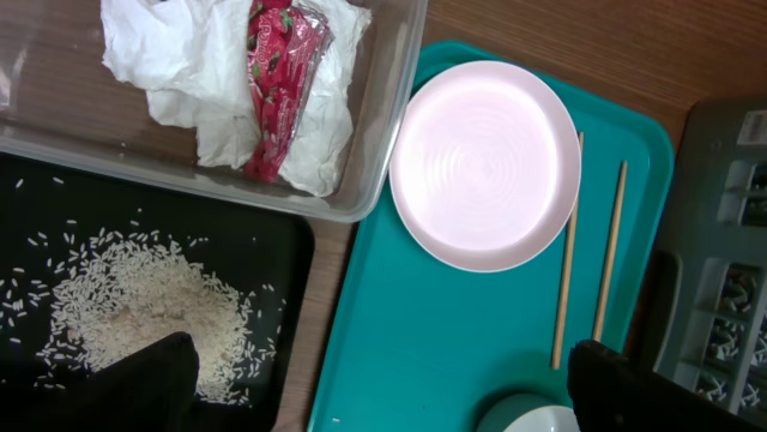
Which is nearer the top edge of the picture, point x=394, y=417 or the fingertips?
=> the fingertips
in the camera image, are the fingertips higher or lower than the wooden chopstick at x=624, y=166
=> lower
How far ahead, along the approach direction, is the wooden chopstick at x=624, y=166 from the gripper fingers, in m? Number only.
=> 0.314
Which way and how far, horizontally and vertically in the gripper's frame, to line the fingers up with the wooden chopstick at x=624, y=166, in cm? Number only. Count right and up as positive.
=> [+25.0, -5.7]
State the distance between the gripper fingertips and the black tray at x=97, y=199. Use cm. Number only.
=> 29.8
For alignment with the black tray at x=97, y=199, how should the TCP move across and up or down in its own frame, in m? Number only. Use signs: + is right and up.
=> [-0.218, -0.045]
